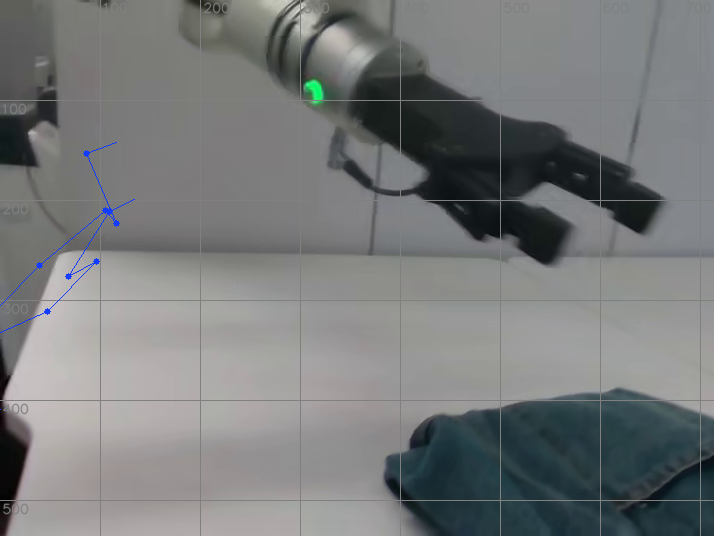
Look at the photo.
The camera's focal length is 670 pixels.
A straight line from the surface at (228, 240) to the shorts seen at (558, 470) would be 56.4 centimetres long.
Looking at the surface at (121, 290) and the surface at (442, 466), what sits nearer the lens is the surface at (442, 466).
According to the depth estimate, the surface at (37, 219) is 142.7 centimetres from the camera.
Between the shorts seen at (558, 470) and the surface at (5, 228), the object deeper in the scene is the surface at (5, 228).
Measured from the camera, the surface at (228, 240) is 85.9 centimetres away.
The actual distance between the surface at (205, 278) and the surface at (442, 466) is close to 45.7 centimetres.
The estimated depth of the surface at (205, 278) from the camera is 76.0 centimetres.
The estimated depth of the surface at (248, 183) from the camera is 84.2 centimetres.
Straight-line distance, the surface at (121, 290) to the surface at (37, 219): 86.3 centimetres.
